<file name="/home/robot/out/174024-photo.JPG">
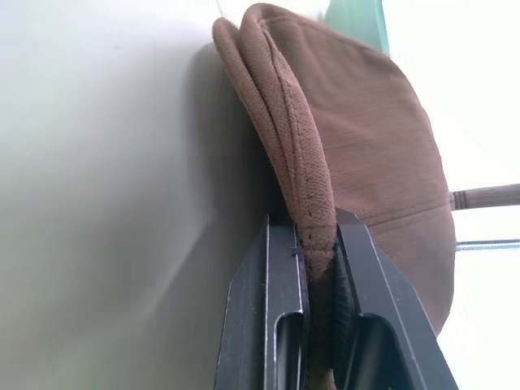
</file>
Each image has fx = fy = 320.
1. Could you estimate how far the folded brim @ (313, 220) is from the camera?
It's roughly 0.07 m from the lens.
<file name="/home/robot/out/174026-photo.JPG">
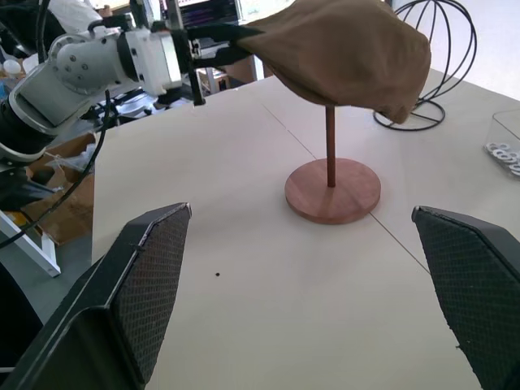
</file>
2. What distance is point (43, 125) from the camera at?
About 0.33 m.
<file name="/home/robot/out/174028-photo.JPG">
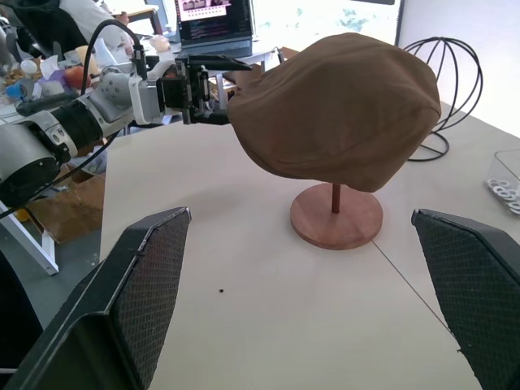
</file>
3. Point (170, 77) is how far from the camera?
It's about 0.38 m away.
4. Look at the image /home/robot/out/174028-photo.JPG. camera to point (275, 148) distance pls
I'd say 0.35 m.
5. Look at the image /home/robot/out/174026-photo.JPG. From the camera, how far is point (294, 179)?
Looks like 0.53 m.
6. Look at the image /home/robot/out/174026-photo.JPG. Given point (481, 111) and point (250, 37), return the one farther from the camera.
Point (481, 111) sits farther back.
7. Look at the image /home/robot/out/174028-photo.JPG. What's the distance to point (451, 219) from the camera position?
The depth is 0.09 m.
